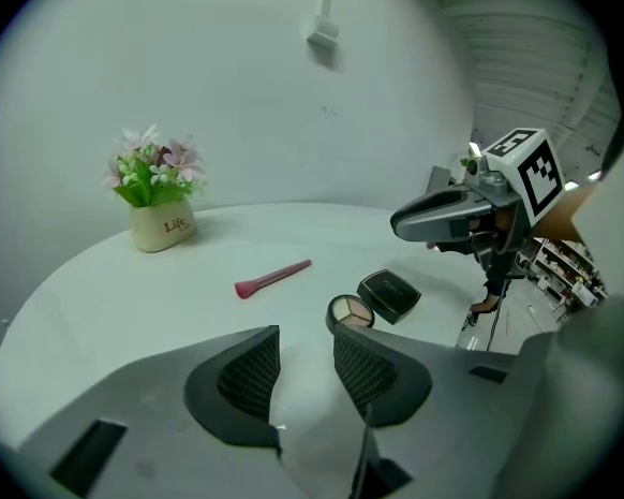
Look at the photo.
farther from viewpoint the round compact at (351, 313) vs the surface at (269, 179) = the surface at (269, 179)
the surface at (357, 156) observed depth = 57 centimetres
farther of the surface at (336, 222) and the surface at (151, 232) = the surface at (336, 222)
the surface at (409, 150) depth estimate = 71 centimetres
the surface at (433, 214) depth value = 14 centimetres
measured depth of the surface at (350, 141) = 52 centimetres
